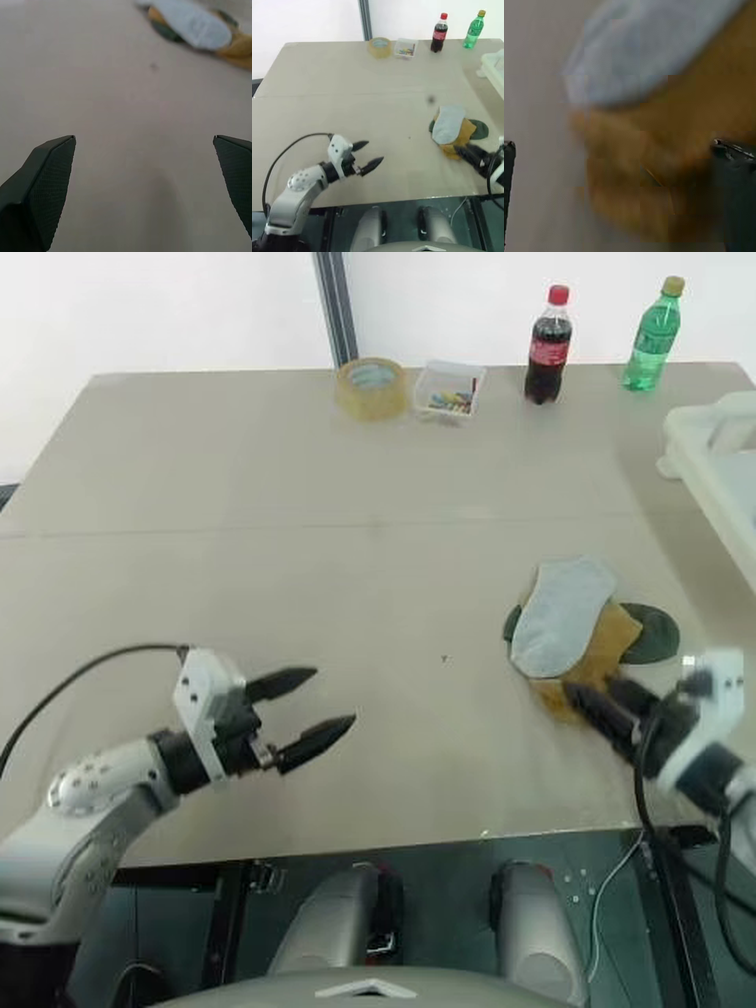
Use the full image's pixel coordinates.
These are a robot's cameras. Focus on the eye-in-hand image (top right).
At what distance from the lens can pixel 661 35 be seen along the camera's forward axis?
160 millimetres

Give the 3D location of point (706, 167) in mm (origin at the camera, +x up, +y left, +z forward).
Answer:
(-13, -24, 115)

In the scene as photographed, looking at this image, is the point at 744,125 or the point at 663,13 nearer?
the point at 744,125

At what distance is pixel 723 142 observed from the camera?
99mm

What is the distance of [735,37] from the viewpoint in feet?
0.457

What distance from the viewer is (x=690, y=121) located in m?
0.124

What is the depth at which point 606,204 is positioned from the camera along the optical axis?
13.3cm

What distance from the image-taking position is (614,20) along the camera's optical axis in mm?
183

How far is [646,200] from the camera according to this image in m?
0.122

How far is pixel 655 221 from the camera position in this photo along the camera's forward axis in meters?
0.118

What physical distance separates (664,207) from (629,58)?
0.074 metres

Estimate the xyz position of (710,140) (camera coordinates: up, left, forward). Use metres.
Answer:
(-0.005, -0.026, 0.117)

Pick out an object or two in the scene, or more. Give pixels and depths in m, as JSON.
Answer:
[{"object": "mustard-yellow sock", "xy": [672, 168], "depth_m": 0.116}]

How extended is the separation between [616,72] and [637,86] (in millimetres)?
17

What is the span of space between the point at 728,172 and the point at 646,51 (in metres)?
0.082

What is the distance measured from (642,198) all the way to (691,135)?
2.8 cm
